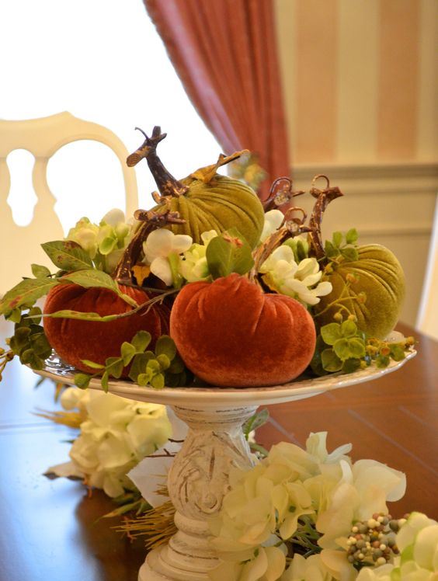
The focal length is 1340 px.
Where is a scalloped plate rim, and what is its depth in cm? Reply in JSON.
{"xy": [234, 393], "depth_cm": 94.2}
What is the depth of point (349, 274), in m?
1.041
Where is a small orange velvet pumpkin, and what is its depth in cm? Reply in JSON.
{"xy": [241, 332], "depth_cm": 94.6}
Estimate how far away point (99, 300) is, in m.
1.004
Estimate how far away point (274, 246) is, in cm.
107.6
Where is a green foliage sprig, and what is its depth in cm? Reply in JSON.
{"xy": [141, 365], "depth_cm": 97.9}
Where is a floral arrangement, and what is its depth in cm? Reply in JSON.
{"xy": [109, 439], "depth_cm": 126.1}
